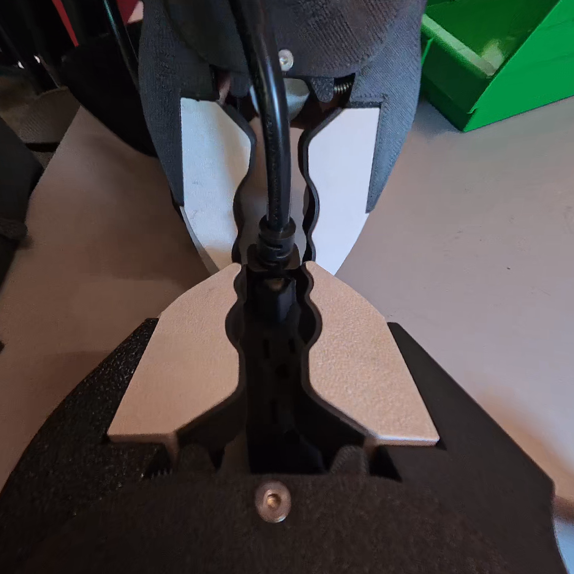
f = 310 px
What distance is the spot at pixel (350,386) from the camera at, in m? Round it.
About 0.07 m.
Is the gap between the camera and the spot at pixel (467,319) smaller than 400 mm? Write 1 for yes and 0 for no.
1
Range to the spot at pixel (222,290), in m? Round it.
Somewhere near 0.11 m.
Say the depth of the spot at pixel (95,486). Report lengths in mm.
54 mm from the camera.
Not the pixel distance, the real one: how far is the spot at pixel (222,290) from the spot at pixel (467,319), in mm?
It comes to 156 mm.
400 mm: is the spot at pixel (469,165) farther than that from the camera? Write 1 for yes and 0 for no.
0
